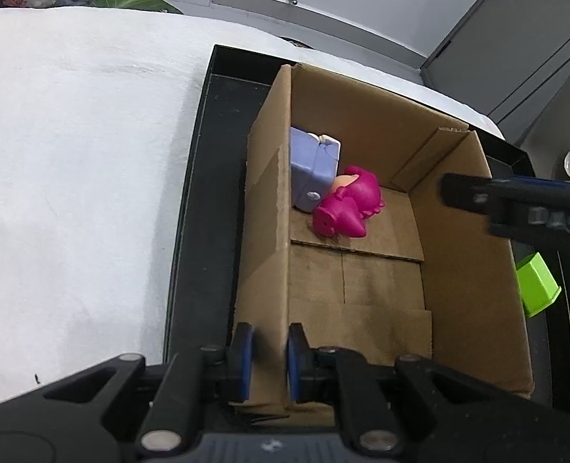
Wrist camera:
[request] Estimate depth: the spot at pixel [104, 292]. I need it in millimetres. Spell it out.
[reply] two hundred eight millimetres
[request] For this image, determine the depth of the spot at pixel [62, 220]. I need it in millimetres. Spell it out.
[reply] two hundred sixteen millimetres
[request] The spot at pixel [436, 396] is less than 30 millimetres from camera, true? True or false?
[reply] false
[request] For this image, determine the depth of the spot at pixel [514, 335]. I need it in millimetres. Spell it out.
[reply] one hundred eighty-four millimetres
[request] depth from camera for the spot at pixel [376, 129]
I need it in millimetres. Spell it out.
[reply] two hundred sixty-one millimetres
